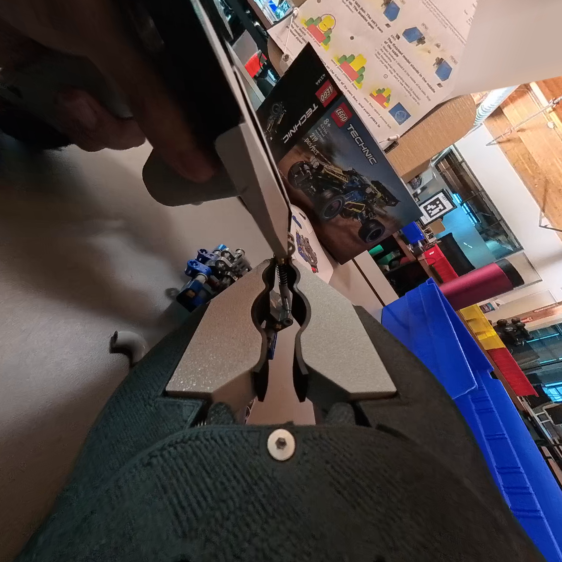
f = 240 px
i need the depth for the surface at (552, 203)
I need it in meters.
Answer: 4.801 m
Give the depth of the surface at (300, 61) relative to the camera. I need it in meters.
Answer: 0.283 m
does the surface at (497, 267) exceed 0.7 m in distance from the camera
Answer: no
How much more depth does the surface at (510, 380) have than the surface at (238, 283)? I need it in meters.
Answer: 1.448 m
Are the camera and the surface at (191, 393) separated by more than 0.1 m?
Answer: no
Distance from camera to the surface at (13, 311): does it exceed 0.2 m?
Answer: no
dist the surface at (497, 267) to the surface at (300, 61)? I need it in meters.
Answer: 0.480 m
